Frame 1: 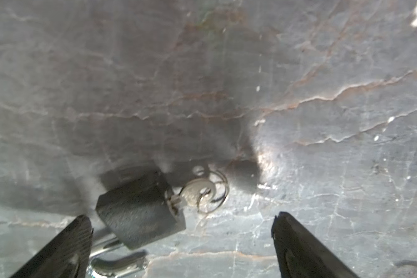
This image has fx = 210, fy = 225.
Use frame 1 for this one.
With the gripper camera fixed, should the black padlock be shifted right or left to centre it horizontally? right
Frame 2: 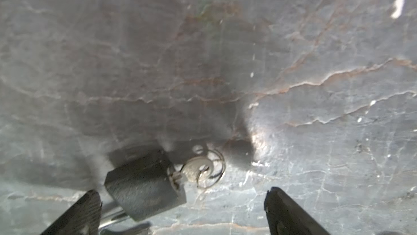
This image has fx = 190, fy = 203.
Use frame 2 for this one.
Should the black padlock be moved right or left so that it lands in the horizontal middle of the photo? right
